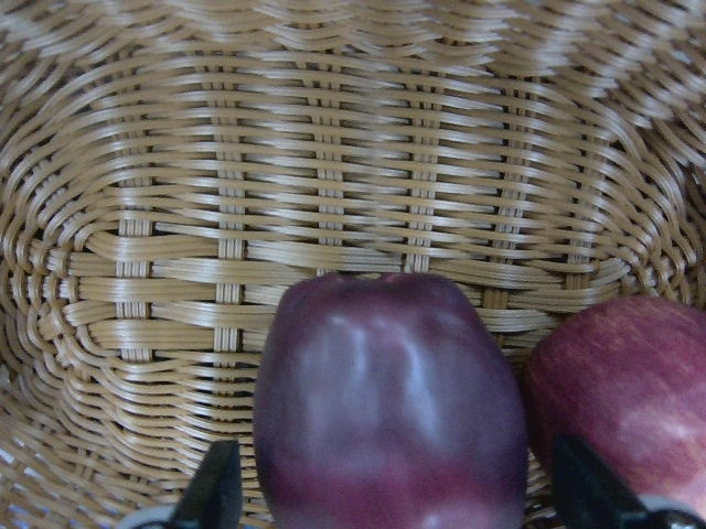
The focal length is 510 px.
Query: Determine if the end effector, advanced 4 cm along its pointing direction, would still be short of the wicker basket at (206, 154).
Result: No.
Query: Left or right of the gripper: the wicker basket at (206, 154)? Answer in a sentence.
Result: Relative to the gripper, the wicker basket at (206, 154) is on the left.
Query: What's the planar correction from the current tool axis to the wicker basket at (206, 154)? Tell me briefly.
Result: It's 61 mm to the left and 92 mm up.
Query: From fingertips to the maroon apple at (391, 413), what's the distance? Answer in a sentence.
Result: From the fingertips, the distance to the maroon apple at (391, 413) comes to 42 mm.
